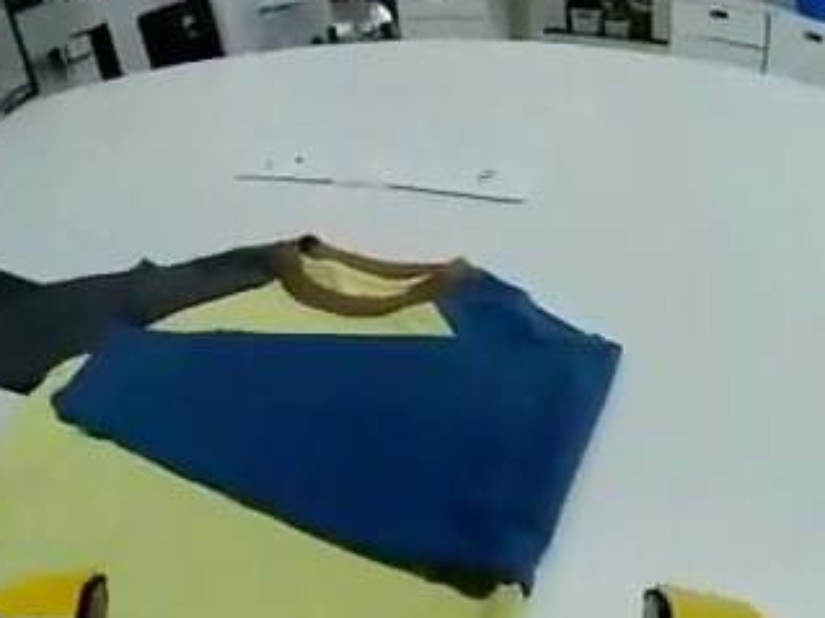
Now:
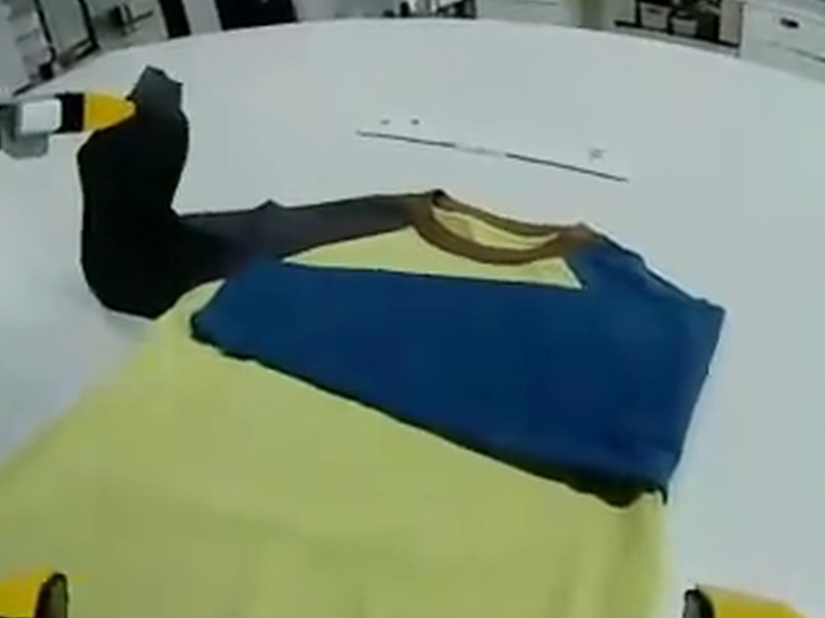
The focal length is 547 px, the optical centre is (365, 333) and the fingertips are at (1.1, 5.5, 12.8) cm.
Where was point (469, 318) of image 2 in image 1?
[326, 381]
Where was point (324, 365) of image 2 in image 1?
[174, 445]
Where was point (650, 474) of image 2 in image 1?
[509, 561]
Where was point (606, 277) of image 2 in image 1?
[482, 321]
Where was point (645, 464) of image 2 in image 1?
[504, 549]
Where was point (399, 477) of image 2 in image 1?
[241, 569]
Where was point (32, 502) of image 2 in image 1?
out of view
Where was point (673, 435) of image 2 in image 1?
[543, 510]
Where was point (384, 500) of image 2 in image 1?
[224, 595]
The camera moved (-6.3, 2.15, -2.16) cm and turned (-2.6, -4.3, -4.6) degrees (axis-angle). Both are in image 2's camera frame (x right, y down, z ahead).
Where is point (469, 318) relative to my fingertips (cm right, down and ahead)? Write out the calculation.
In image 1: (326, 381)
Lens distortion: small
Corrected for the turn = (326, 381) rotated by (2.6, 4.3, 4.6) degrees = (364, 354)
Disparity in x = 364 - 469 = -105 px
Pixels from centre = 364 - 365 = -1 px
Depth = (focal length * move right - pixels from centre * move ahead) / disparity = (547 * (-6.3) - (-1) * (-2.16)) / (-105) = (-3446.1 - 2.16) / (-105) = -3448.26 / (-105) = 32.8 cm
Right of the camera = (x - centre x) * depth / focal length = (469 - 365) * 32.8 / 547 = 6.2 cm
Down from the camera = (y - centre y) * depth / focal length = (318 - 333) * 32.8 / 547 = -0.9 cm
Offset = (right, down, depth) - fingertips = (6.2, -0.9, 32.8) - (1.1, 5.5, 12.8) = (5.1, -6.4, 20.0) cm
Between the fingers? no
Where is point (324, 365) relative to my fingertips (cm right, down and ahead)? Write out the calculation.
In image 1: (174, 445)
Lens distortion: too large to triangulate
Estimated depth ~ 30.9 cm
Right of the camera = (x - centre x) * depth / focal length = (324 - 365) * 30.9 / 547 = -2.3 cm
Down from the camera = (y - centre y) * depth / focal length = (365 - 333) * 30.9 / 547 = 1.8 cm
Offset = (right, down, depth) - fingertips = (-2.3, 1.8, 30.9) - (1.1, 5.5, 12.8) = (-3.4, -3.7, 18.1) cm
Between the fingers? no
